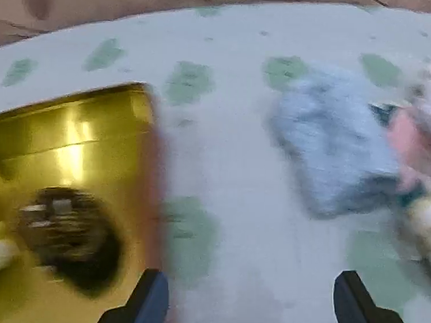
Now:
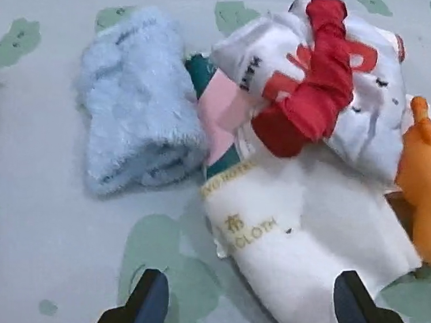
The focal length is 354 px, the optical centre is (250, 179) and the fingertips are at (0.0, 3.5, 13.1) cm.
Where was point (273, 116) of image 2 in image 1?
out of view
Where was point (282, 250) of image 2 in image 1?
out of view
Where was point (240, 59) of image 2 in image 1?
out of view
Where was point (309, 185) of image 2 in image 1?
out of view
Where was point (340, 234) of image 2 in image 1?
out of view
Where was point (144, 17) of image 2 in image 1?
[336, 74]
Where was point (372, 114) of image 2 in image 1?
out of view
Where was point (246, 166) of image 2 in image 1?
out of view
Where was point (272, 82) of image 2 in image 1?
out of view
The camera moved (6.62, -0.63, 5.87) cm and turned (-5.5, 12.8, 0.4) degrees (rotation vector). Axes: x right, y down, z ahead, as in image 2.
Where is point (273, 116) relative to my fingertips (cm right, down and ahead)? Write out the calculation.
Same point in image 1: out of view, so can't triangulate
Depth ≈ 11.6 cm
Right of the camera = (x - centre x) · depth / focal length = (273 - 250) · 11.6 / 354 = 0.8 cm
Down from the camera = (y - centre y) · depth / focal length = (116 - 179) · 11.6 / 354 = -2.1 cm
From the fingertips = (right, down, depth) - fingertips = (0.8, -2.1, 11.6) - (0.0, 3.5, 13.1) = (0.8, -5.6, -1.5) cm
Between the fingers? no
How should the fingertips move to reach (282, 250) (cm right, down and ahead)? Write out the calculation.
Same point in image 1: out of view, so can't triangulate
Depth ≈ 13.4 cm
Right of the camera = (x - centre x) · depth / focal length = (282 - 250) · 13.4 / 354 = 1.2 cm
Down from the camera = (y - centre y) · depth / focal length = (250 - 179) · 13.4 / 354 = 2.7 cm
From the fingertips = (right, down, depth) - fingertips = (1.2, 2.7, 13.4) - (0.0, 3.5, 13.1) = (1.2, -0.8, 0.3) cm
Between the fingers? maybe
